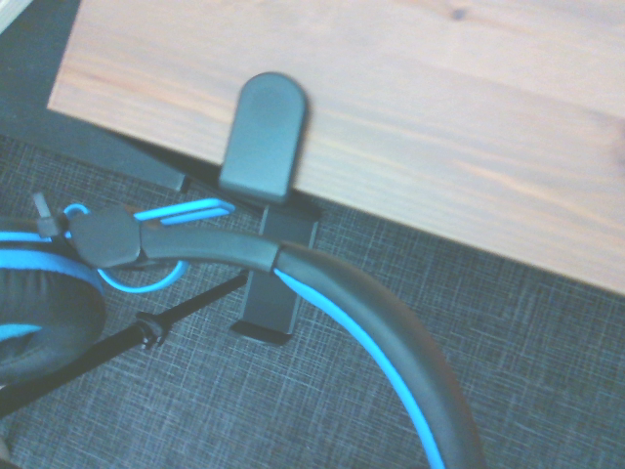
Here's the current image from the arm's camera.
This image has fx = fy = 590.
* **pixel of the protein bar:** no protein bar in view
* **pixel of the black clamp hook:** column 265, row 137
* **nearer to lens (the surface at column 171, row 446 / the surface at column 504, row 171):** the surface at column 504, row 171
